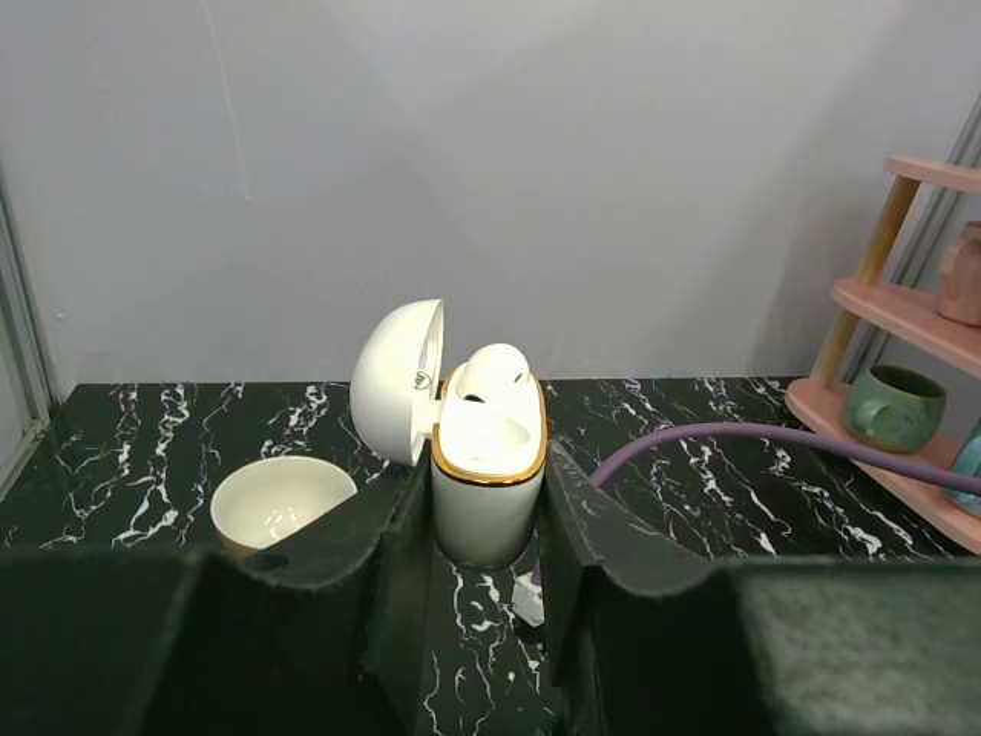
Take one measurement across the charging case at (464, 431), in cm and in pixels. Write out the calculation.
Actual size: about 5.2 cm
Opposite edges: (384, 319), (532, 526)
Apparent size = sqrt((532 - 384)^2 + (526 - 319)^2) = 254 px
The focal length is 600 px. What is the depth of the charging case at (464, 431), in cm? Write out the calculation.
Depth = focal length * actual size / apparent size = 600 * 5.2 / 254 = 12.3 cm
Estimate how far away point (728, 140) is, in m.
0.750
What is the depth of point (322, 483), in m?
0.531
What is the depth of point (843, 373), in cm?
96.7
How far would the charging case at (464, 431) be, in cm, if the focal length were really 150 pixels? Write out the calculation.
Depth = focal length * actual size / apparent size = 150 * 5.2 / 254 = 3.1 cm
